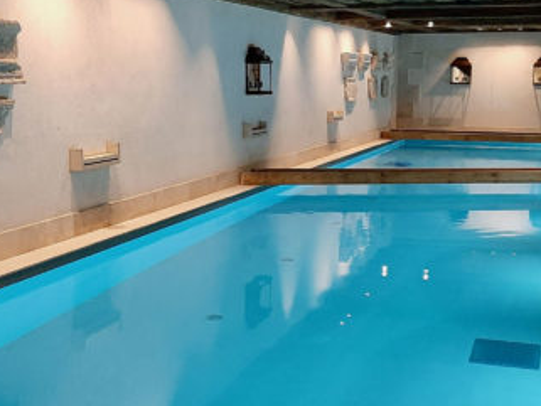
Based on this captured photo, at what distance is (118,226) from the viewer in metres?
9.11

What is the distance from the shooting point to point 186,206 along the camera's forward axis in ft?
34.3

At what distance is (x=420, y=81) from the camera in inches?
902

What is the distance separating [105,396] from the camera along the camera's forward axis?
473cm

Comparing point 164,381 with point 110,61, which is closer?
point 164,381

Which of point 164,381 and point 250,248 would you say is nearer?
point 164,381

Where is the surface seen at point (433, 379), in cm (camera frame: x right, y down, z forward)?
(101, 109, 491)

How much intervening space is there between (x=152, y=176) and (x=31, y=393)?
5.52m

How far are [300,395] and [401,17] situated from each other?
12688 millimetres

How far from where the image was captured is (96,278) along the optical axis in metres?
7.30

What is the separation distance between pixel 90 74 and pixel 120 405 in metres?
5.01

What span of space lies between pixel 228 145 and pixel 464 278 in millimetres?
5828

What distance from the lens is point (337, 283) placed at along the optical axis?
7.12 meters

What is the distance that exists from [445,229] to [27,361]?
18.3ft

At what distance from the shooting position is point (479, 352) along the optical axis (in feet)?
17.6

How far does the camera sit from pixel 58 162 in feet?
27.1

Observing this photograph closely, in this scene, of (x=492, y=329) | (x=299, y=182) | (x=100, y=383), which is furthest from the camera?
(x=299, y=182)

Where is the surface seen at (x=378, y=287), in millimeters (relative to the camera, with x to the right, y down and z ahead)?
(959, 742, 6995)

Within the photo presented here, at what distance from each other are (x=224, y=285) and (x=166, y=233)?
2237mm

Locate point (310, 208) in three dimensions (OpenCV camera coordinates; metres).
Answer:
(0.56, 0.06, 10.91)

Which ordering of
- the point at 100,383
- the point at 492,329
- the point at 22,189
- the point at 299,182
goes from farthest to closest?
1. the point at 299,182
2. the point at 22,189
3. the point at 492,329
4. the point at 100,383

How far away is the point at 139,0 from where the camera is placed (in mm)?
9534

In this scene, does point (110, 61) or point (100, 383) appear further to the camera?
point (110, 61)
